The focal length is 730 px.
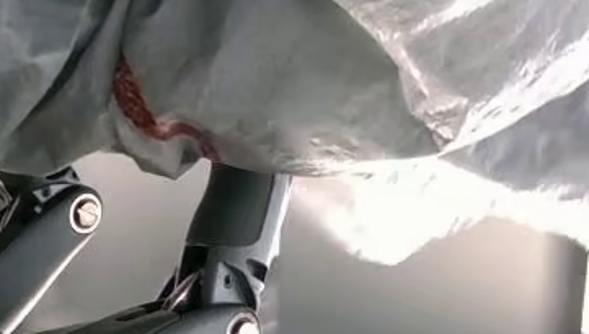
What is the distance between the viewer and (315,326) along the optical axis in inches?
129.67

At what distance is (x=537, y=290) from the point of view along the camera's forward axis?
2804mm

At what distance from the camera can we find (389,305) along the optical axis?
3.099m

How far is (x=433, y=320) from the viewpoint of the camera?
3.024 m
